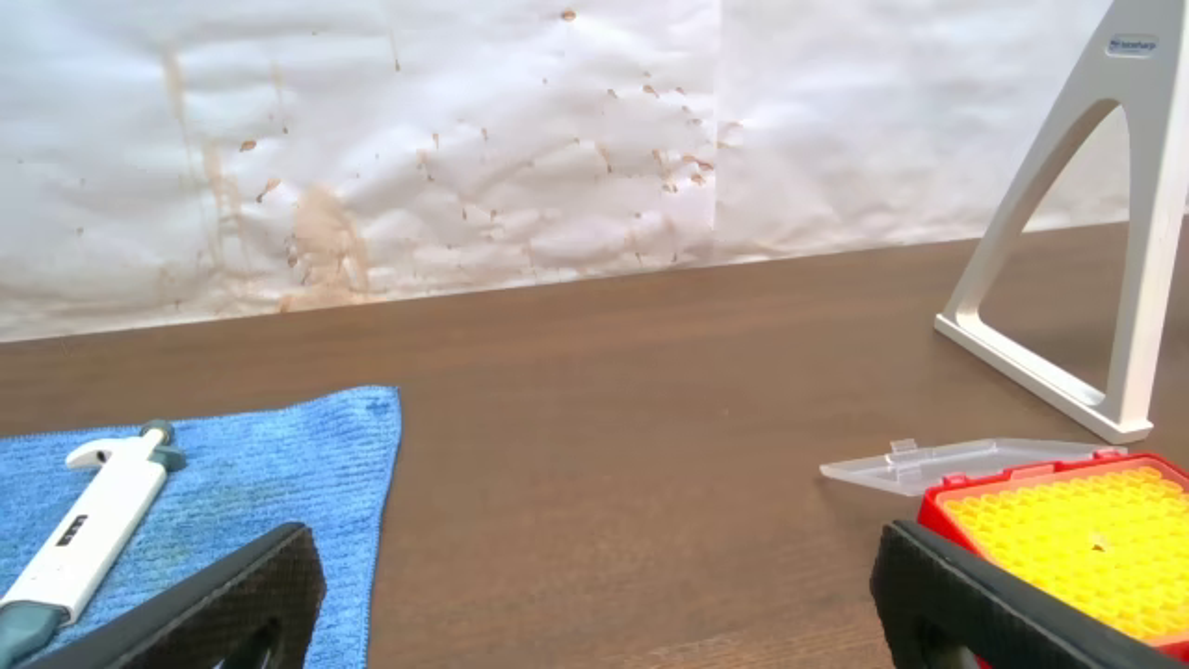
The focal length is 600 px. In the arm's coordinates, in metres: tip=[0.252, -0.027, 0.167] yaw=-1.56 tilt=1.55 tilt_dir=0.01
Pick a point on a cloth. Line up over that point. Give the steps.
Cloth: at (279, 485)
Spot straight below the gripper: below the picture
Gap right in the picture ≈ -0.203 m
Gap up in the picture ≈ 0.199 m
Picture right, in the arm's axes = (cos(yaw), sin(yaw)) = (cos(-1.56), sin(-1.56)) = (0.011, -1.000)
Picture up, in the arm's axes = (-sin(yaw), cos(yaw)) = (1.000, 0.011)
Move = gap right × picture right + gap up × picture up = -0.203 × (0.011, -1.000) + 0.199 × (1.000, 0.011) = (0.197, 0.205) m
New position = tip + move = (0.252, -0.027) + (0.197, 0.205) = (0.449, 0.178) m
Length of the move = √(0.197² + 0.205²) = 0.284 m
Lined up before moving (within 0.02 m)? 0.284 ≥ 0.02, so no
